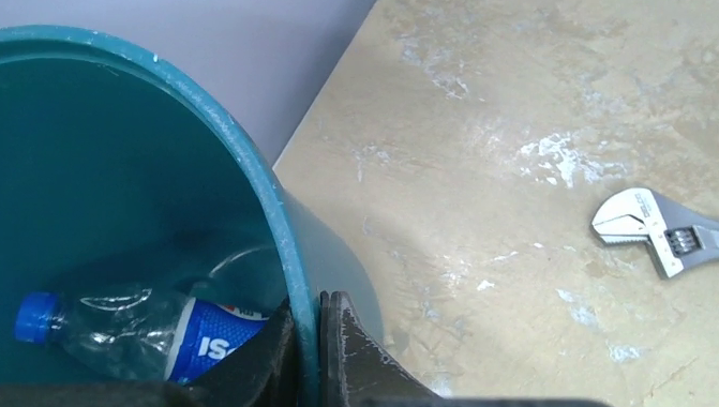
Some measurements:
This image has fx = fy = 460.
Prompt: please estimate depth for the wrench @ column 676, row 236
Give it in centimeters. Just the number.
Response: 33.1

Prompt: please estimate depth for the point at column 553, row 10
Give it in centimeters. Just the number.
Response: 40.1

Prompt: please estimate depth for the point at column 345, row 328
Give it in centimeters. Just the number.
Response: 10.5

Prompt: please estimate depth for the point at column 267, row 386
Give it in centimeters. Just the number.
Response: 7.5

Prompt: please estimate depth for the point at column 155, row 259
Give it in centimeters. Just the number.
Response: 25.3

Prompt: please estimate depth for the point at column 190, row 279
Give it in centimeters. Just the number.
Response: 26.5

